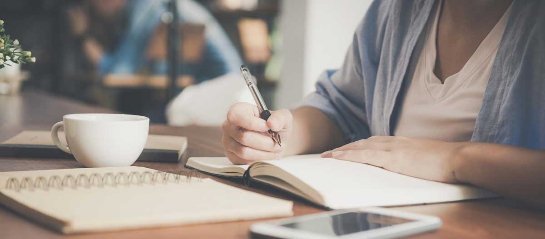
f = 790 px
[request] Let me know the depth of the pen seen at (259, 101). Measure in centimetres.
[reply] 88.0 centimetres
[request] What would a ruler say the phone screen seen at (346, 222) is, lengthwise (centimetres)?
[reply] 10.1 centimetres
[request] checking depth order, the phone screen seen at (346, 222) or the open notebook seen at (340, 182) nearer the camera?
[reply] the phone screen
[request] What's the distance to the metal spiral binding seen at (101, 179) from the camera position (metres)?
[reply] 0.680 metres
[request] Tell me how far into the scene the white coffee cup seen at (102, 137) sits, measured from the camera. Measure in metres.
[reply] 0.786 metres
